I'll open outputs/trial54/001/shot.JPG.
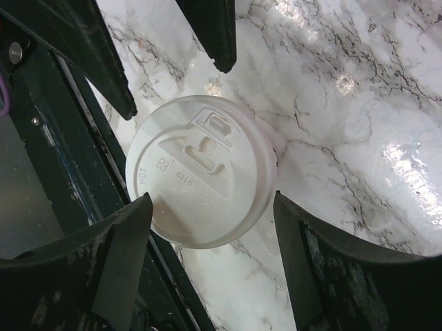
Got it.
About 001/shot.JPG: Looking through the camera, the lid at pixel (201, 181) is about 6 in away.
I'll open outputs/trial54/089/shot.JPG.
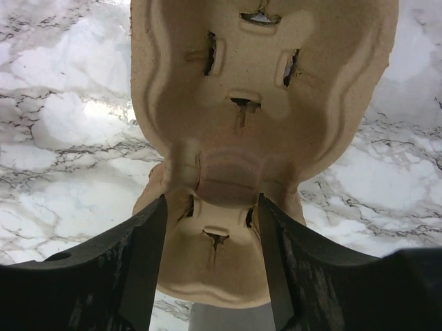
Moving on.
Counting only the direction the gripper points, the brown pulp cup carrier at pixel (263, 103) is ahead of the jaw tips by 2 in.
